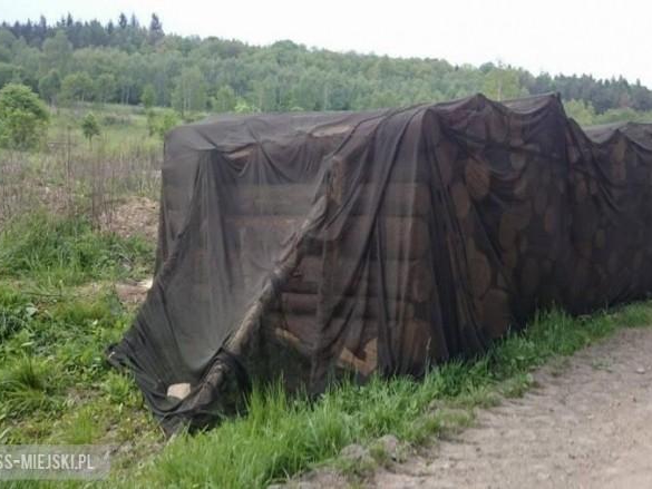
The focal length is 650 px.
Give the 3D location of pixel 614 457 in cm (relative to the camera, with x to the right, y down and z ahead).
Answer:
(143, 106, 314)

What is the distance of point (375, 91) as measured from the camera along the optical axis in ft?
146

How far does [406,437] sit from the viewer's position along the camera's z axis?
3.30m

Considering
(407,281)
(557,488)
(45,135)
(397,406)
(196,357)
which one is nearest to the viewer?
(557,488)

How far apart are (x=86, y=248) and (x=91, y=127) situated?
65.6 feet

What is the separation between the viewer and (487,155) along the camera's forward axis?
5132 millimetres

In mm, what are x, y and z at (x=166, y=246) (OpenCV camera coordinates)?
(-1576, 22, 6569)

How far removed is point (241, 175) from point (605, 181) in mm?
3732

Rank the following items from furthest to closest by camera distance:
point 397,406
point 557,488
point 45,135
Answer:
point 45,135
point 397,406
point 557,488

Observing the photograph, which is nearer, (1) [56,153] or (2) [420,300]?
(2) [420,300]

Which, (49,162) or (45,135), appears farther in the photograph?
(45,135)

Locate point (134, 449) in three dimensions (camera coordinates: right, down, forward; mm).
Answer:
(-1374, 1475, 4775)

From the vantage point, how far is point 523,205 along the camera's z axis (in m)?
5.39

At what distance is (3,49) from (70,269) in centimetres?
5632

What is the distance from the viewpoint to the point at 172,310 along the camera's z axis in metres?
5.95

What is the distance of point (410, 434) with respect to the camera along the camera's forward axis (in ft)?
10.9

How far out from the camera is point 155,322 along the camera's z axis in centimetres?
602

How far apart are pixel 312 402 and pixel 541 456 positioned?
64.0 inches

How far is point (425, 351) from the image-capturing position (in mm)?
4249

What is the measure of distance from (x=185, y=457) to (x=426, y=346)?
1.75m

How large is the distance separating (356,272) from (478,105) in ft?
5.73

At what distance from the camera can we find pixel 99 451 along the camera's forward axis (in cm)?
462

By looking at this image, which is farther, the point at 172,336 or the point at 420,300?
the point at 172,336
